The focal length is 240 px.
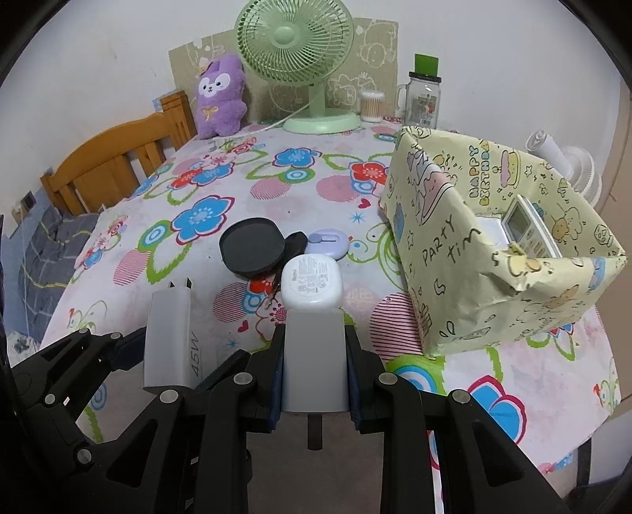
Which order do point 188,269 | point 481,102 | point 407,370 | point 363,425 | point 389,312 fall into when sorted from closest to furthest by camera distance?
point 363,425
point 407,370
point 389,312
point 188,269
point 481,102

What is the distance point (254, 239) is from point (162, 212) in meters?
0.189

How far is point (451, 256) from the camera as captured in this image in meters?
0.102

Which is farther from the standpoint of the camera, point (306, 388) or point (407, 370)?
point (407, 370)

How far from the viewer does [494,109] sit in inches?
17.30

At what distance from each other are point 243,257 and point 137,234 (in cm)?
19.7

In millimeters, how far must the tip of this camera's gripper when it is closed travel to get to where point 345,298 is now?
59

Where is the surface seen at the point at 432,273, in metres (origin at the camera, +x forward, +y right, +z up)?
(0.122, 0.065, -0.001)

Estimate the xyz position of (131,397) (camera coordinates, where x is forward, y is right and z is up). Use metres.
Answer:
(0.130, -0.143, -0.100)

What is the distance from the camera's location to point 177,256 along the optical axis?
0.743 ft

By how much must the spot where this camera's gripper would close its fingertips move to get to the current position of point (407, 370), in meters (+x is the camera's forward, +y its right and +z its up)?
(0.012, 0.060, -0.029)

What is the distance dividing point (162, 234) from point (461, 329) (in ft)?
1.014

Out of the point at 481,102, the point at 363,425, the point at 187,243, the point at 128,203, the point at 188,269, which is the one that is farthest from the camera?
the point at 481,102

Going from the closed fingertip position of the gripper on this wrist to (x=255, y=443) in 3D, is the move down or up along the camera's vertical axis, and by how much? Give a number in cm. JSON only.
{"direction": "down", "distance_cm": 6.8}

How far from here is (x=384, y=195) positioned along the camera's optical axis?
0.219 m

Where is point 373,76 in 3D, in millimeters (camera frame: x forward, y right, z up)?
(451, 147, 482)

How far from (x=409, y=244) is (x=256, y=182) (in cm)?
22.9

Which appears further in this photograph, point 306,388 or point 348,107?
point 348,107

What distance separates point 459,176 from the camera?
186mm

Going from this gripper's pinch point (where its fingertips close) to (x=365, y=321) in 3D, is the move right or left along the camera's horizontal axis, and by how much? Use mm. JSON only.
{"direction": "right", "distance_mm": 35}

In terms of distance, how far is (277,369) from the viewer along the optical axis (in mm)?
85

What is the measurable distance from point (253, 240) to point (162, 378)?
14.1cm

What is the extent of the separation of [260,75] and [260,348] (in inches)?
18.28

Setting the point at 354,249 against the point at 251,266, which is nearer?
the point at 251,266

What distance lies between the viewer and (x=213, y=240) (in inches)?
9.35

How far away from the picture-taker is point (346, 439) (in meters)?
0.117

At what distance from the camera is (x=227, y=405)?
63mm
